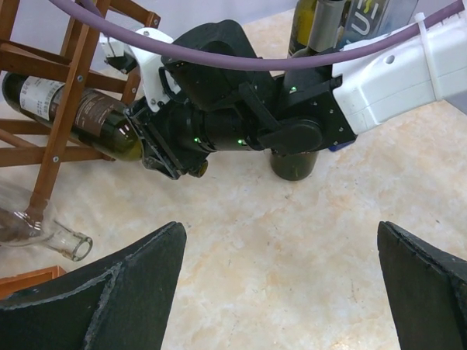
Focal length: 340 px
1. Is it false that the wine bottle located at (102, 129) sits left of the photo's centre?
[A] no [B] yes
A
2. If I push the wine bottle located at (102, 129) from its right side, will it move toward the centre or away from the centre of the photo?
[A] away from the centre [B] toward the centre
A
